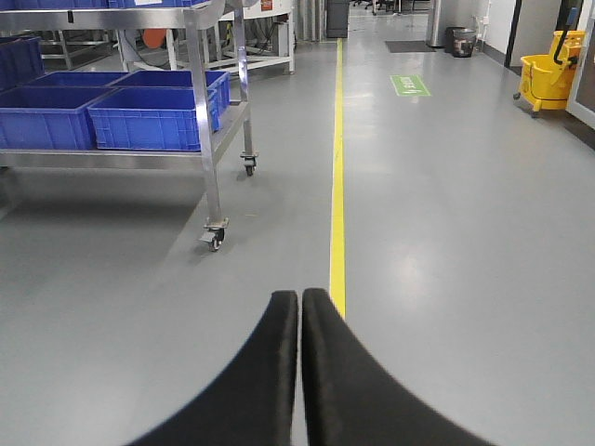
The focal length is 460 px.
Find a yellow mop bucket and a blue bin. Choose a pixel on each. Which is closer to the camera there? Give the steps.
Yellow mop bucket: pixel (548, 79), depth ≈ 302.8 cm
Blue bin: pixel (153, 116), depth ≈ 169.8 cm
Compare the depths: 169.8 < 302.8
Answer: blue bin
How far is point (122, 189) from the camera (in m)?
2.35
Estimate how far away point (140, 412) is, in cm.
118.0
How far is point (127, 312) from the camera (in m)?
1.52
